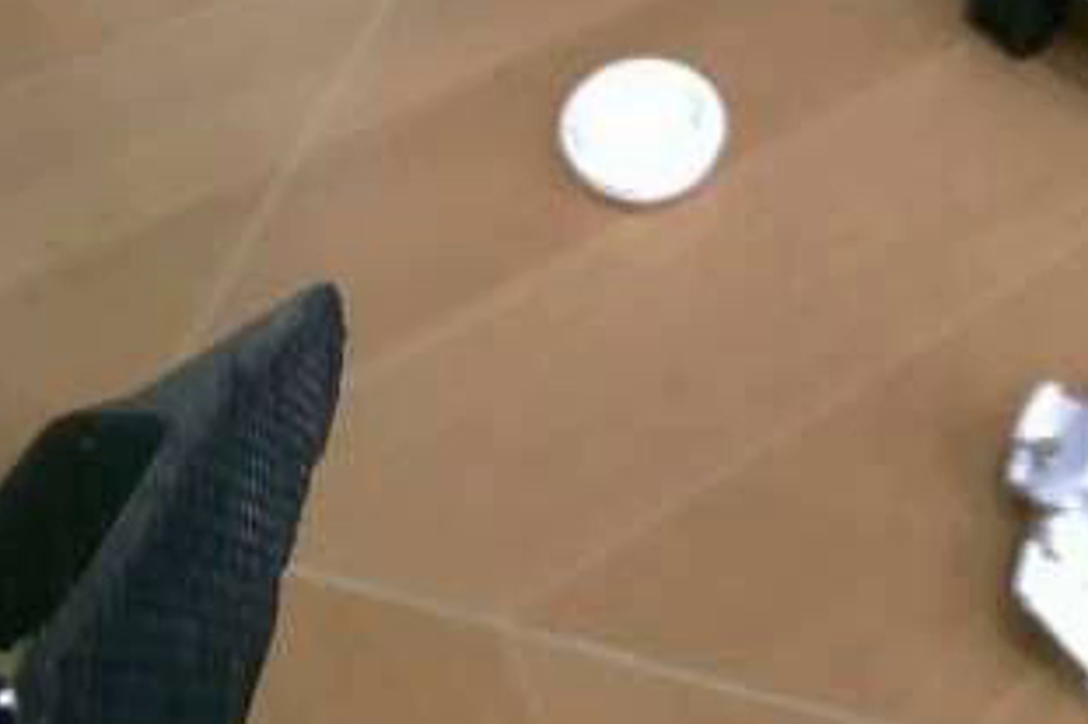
width of the white disc lid at x=645, y=124?
9.5 cm

